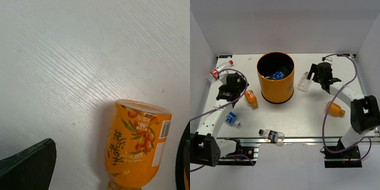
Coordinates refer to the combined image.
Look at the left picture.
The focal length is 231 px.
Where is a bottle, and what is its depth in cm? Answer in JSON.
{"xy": [137, 148], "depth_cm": 22.3}
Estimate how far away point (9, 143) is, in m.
0.24
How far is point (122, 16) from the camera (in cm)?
28.5
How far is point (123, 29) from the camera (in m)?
0.29
